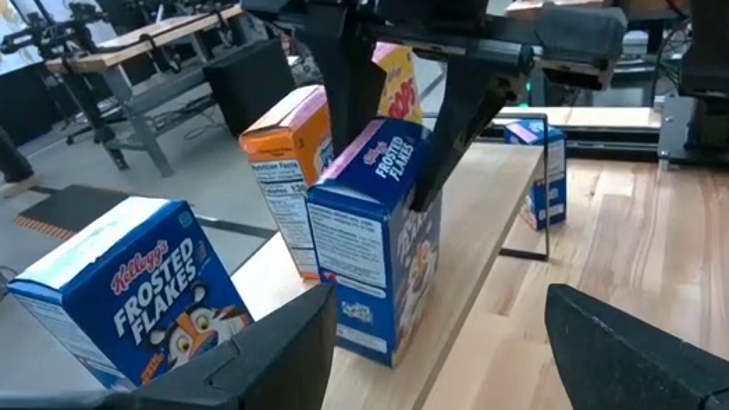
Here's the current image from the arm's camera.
Is the yellow box at (287,141) to the right of the fingers?
1. No 2. Yes
Answer:
1
Choose right or left: where are the gripper jaws relative to the blue box at (373,236) in the photo?
1. left 2. right
Answer:
2
vertically in the picture, does the blue box at (373,236) go down or up to reach the yellow box at (287,141)?
1. up 2. down
Answer:
1
